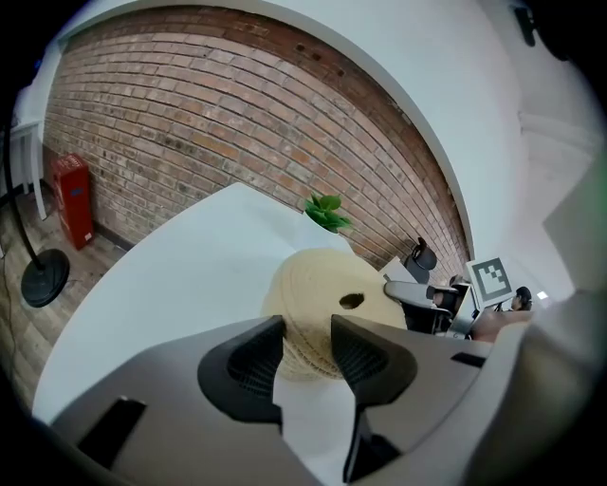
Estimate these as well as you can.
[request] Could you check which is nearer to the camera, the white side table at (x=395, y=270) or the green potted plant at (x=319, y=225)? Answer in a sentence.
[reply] Comparing how far the white side table at (x=395, y=270) and the green potted plant at (x=319, y=225) are from the camera, the nearer is the green potted plant.
